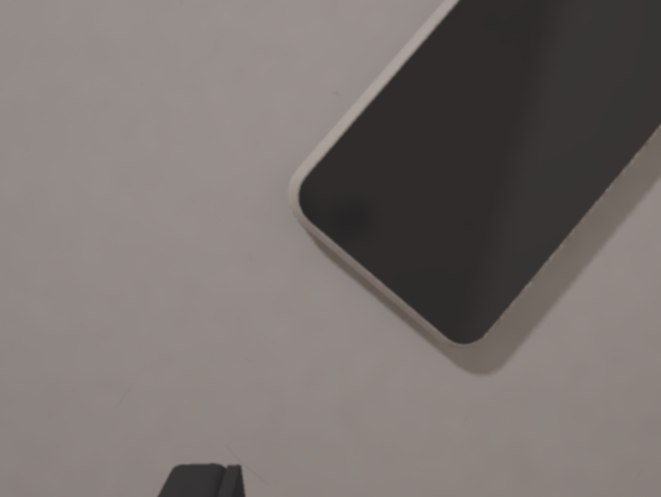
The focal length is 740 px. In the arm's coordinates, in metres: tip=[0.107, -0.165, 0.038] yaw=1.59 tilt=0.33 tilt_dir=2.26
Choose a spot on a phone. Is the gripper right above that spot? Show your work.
Phone: pixel (534, 88)
Where the gripper would land: (328, 284)
Error right in the image ≈ 0.061 m
Error up in the image ≈ 0.054 m
Image right, in the arm's axes = (cos(yaw), sin(yaw)) = (cos(1.59), sin(1.59)) = (-0.019, 1.000)
Image up, in the arm's axes = (-sin(yaw), cos(yaw)) = (-1.000, -0.019)
Move = error right · image right + error up · image up = 0.061 · (-0.019, 1.000) + 0.054 · (-1.000, -0.019) = (-0.055, 0.060) m
New position = tip + move = (0.107, -0.165) + (-0.055, 0.060) = (0.052, -0.105) m
Length of the move = √((-0.055)² + 0.060²) = 0.081 m
Lined up (within 0.02 m)? 0.081 ≥ 0.02, so no
